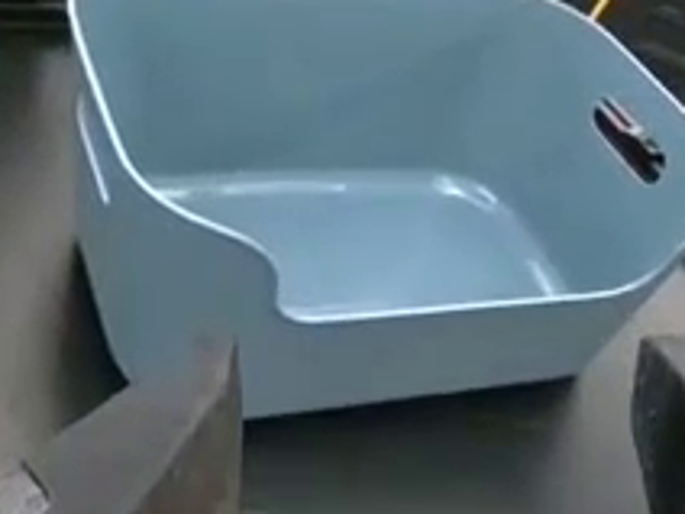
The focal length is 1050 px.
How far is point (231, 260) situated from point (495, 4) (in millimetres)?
256

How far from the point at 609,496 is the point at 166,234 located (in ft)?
0.76

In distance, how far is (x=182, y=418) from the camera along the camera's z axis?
85mm

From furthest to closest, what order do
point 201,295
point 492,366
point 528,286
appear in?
1. point 528,286
2. point 492,366
3. point 201,295

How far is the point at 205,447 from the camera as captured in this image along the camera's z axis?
0.09 metres

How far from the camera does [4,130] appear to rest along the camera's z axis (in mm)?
539

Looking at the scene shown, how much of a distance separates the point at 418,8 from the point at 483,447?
0.718 feet

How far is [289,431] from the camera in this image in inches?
17.27

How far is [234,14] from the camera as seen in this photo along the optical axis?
1.605ft

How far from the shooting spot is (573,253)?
54.0cm

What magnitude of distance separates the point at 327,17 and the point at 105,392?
0.690ft

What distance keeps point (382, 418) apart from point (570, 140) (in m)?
0.19

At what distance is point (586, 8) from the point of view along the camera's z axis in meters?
2.34

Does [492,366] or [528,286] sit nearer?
[492,366]

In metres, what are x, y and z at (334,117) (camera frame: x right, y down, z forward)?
(-0.004, -0.073, 0.545)

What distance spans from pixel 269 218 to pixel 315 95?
67 millimetres

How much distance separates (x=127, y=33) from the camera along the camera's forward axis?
1.526 ft

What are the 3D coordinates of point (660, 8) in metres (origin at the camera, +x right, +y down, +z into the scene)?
(0.733, -0.575, 2.391)

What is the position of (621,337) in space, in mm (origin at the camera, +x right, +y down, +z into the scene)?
(144, 41, 544)

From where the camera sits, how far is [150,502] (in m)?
0.07

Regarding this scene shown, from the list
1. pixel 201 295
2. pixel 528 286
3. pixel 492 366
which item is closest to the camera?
pixel 201 295

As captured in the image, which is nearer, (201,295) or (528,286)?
(201,295)
